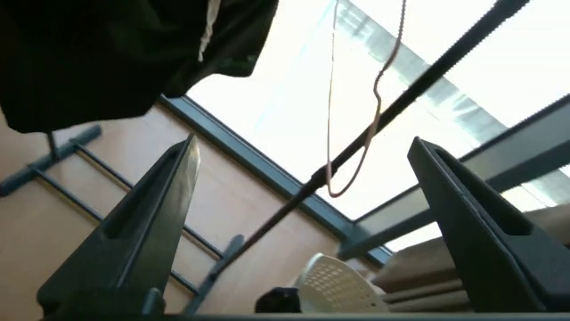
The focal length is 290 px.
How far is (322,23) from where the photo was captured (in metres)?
1.135

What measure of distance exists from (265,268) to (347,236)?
1.540ft

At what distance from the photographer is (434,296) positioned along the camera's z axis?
1.091 metres

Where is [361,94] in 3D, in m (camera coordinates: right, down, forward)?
(0.335, -0.290, 1.258)

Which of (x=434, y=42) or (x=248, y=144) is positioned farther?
(x=248, y=144)

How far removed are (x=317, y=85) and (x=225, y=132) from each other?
51.2cm

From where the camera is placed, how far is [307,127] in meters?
1.471

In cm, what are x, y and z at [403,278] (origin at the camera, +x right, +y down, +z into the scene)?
(47.9, 47.2, 114.8)

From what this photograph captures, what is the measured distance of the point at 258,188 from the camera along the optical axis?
143.1cm

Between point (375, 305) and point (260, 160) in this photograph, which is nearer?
point (375, 305)

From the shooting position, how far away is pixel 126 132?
1268 millimetres

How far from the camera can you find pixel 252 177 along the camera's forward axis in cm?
144.5

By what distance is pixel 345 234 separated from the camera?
4.871 feet

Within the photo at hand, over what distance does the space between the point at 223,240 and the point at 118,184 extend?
482 millimetres

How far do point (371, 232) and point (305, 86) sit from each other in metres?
0.727

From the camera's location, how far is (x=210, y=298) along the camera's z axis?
1.081 m

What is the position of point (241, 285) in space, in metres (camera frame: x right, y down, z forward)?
(-0.171, 0.504, 1.157)

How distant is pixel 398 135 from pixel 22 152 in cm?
152.2

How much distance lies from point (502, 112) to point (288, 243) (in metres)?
1.027

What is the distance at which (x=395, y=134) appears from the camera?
130.9 cm
